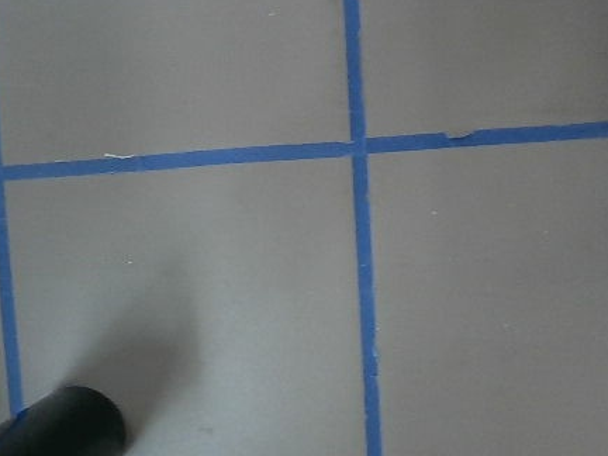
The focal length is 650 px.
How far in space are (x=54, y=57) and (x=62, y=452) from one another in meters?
0.248

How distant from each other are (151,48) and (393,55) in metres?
0.154

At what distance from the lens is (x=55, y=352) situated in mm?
427

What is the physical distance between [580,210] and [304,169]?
17.2cm

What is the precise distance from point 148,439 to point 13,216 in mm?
175

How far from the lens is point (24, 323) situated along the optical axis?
1.402ft

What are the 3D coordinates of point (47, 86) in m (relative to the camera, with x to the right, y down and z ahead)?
(-0.168, -0.093, 0.420)

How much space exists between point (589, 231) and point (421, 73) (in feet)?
0.466

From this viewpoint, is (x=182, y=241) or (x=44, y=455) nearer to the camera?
(x=44, y=455)

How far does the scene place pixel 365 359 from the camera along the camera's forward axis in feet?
1.376

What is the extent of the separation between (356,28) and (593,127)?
15.7 cm

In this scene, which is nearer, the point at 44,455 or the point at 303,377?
the point at 44,455

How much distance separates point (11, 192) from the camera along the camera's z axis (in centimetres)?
42.4

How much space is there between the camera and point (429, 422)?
0.420 m

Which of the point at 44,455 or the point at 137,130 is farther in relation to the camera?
the point at 137,130

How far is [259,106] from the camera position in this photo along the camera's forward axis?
0.416m

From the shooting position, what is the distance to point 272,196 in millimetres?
418

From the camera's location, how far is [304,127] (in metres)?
0.415

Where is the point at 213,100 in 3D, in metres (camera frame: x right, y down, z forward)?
(-0.058, -0.082, 0.417)

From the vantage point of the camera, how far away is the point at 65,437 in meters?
0.361

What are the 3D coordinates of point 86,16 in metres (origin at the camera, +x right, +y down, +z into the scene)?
(-0.141, -0.137, 0.418)
